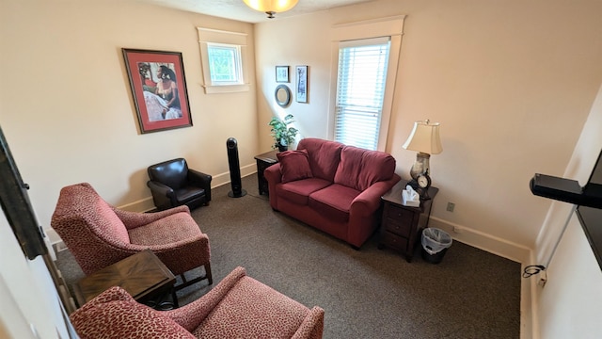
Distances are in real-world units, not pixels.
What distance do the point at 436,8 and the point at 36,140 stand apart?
4066mm

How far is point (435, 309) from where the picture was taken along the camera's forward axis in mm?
1927

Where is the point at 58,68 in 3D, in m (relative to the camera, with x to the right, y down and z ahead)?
(-2.35, -0.98, 2.37)

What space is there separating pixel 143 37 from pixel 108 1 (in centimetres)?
40

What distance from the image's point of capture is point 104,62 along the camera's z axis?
263cm

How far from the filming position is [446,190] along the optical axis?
8.80ft

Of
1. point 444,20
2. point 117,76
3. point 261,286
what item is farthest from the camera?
point 117,76

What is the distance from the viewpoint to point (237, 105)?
4.04 metres

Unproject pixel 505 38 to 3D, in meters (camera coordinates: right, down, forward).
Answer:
(1.74, -1.12, 2.08)

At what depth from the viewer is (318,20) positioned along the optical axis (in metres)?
3.20

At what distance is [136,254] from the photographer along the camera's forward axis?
1.67 m

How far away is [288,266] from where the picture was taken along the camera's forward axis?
7.74 ft

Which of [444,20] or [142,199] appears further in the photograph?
[142,199]

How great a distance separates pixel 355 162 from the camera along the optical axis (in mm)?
2939

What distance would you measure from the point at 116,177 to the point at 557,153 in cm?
451

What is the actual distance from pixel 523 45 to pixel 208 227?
3.55 metres

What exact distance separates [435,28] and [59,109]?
3815 millimetres

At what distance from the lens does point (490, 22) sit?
6.92 ft

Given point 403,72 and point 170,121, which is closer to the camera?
point 403,72

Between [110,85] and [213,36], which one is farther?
[213,36]

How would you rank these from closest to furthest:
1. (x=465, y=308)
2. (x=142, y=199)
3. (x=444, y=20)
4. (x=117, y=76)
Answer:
(x=465, y=308)
(x=444, y=20)
(x=117, y=76)
(x=142, y=199)

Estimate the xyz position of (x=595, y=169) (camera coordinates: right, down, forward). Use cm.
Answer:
(153, 0, 127)

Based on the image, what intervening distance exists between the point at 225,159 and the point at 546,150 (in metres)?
3.96
